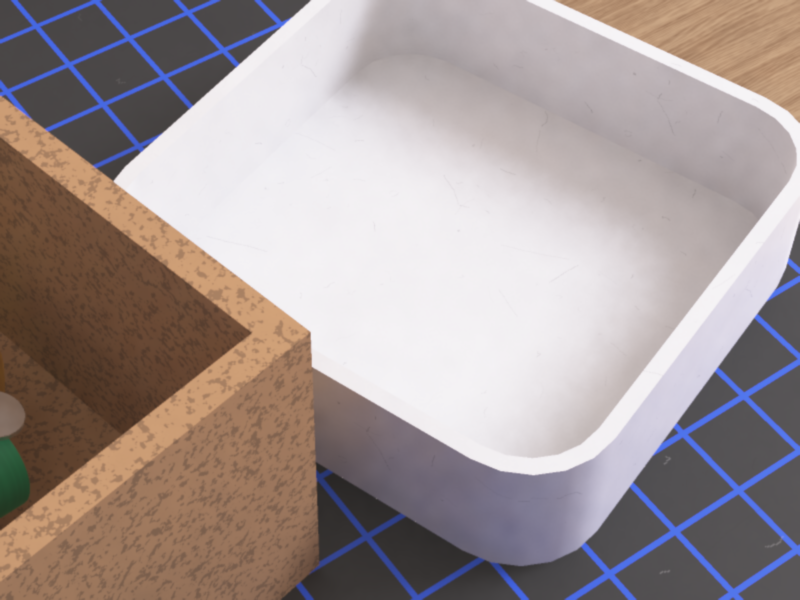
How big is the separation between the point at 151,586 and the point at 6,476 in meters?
0.07

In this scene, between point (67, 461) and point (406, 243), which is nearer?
point (67, 461)

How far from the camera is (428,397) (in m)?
0.60

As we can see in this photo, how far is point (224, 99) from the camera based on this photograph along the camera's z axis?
2.039 feet

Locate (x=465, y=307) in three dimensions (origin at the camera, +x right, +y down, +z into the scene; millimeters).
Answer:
(23, 3, 625)

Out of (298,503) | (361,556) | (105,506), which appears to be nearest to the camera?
(105,506)

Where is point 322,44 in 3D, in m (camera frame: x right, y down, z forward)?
(-0.029, -0.097, 0.665)

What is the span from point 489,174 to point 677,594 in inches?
7.40

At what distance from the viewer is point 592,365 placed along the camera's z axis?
0.61 meters

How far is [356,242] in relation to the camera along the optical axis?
0.64m

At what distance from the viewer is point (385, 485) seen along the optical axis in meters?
0.57

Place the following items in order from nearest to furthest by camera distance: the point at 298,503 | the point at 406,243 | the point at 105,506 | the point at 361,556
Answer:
the point at 105,506 < the point at 298,503 < the point at 361,556 < the point at 406,243

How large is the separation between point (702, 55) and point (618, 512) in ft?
3.86

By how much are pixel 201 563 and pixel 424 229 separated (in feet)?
0.64

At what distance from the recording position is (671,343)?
553 millimetres

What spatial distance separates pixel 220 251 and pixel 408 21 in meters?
0.13

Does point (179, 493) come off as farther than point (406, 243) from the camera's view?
No

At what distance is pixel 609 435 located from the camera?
530mm

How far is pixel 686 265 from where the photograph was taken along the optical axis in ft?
2.10

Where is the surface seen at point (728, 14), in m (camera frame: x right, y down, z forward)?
(0.325, -0.282, 1.727)

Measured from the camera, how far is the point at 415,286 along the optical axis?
63.0 cm

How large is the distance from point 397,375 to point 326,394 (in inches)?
2.31
